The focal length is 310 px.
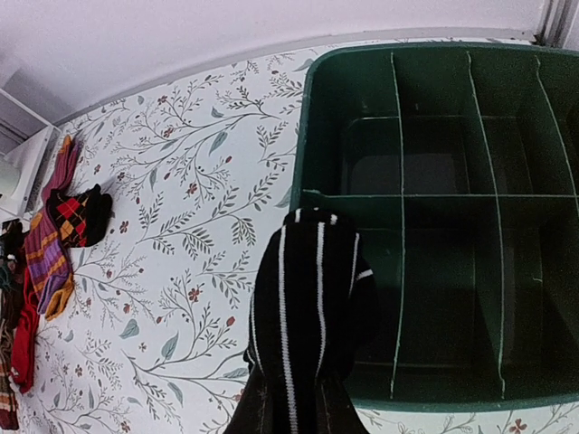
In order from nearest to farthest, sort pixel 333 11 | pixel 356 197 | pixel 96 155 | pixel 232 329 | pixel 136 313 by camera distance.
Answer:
pixel 356 197 < pixel 232 329 < pixel 136 313 < pixel 333 11 < pixel 96 155

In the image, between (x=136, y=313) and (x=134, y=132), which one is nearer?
(x=136, y=313)

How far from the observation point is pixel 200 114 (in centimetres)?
35.9

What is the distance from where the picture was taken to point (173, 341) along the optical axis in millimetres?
265

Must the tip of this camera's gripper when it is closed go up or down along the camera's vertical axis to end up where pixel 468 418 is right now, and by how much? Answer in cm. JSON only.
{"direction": "down", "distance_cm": 9.8}

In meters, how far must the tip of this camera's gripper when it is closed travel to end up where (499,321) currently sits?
0.122

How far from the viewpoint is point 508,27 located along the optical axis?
27.6 cm

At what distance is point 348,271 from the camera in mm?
94

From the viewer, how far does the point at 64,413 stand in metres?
0.278

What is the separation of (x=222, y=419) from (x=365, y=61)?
0.317 meters

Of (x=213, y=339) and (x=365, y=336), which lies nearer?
(x=365, y=336)

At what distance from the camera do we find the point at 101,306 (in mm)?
310

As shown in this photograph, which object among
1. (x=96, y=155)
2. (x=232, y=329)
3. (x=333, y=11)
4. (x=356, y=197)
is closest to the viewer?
(x=356, y=197)

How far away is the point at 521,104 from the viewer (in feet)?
0.664

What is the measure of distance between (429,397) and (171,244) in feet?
0.888

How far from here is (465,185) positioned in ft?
0.725

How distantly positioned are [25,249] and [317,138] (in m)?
0.476

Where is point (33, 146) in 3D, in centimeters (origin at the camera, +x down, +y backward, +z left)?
(-14.5, -48.1, 54.1)

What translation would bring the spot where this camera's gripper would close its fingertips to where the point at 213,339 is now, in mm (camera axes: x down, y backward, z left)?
(58, -160, 70)

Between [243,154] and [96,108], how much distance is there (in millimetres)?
397

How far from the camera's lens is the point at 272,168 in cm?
29.5

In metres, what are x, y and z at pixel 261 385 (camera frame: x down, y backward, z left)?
(0.043, -0.070, 0.007)

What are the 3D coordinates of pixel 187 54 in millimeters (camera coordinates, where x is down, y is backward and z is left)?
(-245, -409, 158)

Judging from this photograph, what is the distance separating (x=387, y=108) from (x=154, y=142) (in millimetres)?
292

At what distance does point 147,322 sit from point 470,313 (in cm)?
29.7

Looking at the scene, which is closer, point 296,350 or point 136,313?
point 296,350

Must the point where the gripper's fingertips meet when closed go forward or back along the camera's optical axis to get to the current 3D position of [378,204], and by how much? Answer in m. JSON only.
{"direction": "forward", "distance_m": 0.096}
